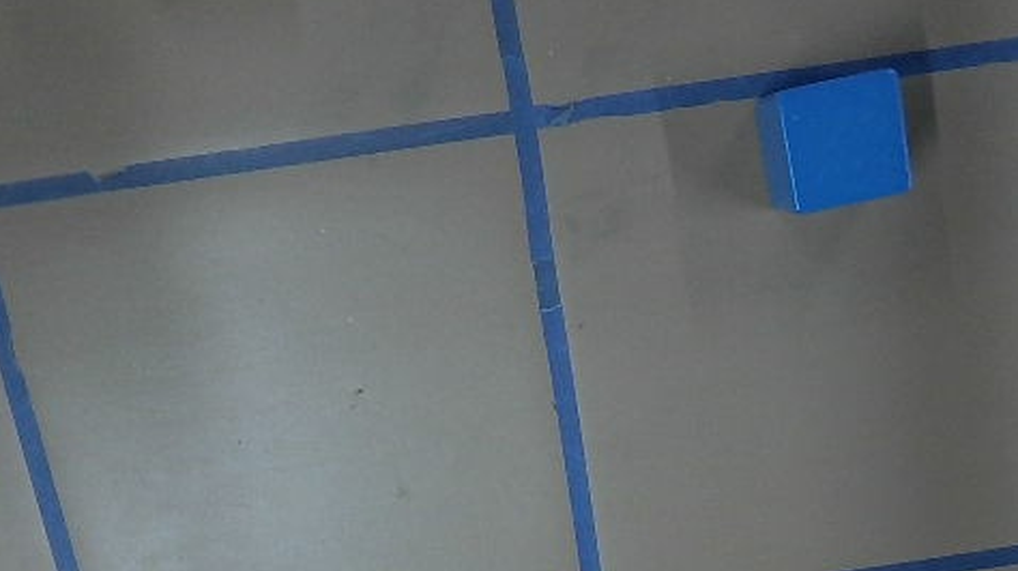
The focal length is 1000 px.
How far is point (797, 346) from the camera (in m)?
0.470
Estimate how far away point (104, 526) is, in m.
0.472
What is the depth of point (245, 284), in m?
0.450
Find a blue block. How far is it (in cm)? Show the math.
Location: (834, 138)
Edges: (823, 81), (848, 203)
Size in pixels = √((848 - 823)² + (203 - 81)²) = 125 px
Actual size ≈ 5.0 cm
Distance = focal length · actual size / size in pixels = 1000 · 5.0 / 125 = 40.0 cm
